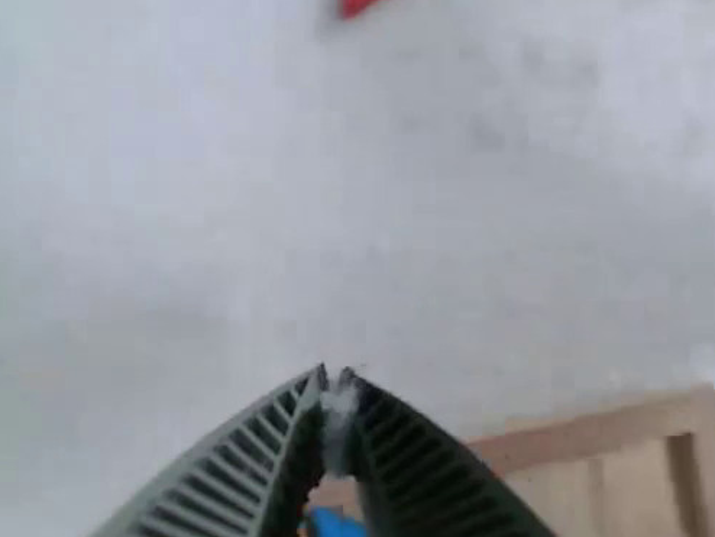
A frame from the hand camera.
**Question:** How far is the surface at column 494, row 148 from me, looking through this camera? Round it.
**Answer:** About 18 cm

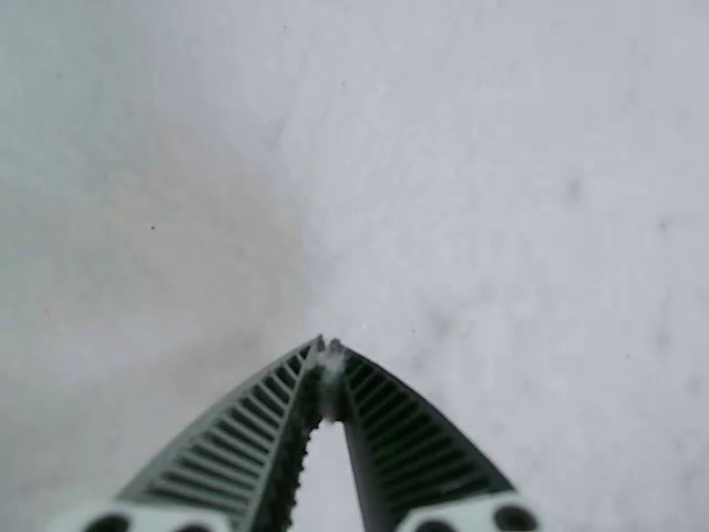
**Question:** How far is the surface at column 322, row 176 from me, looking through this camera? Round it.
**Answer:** About 14 cm

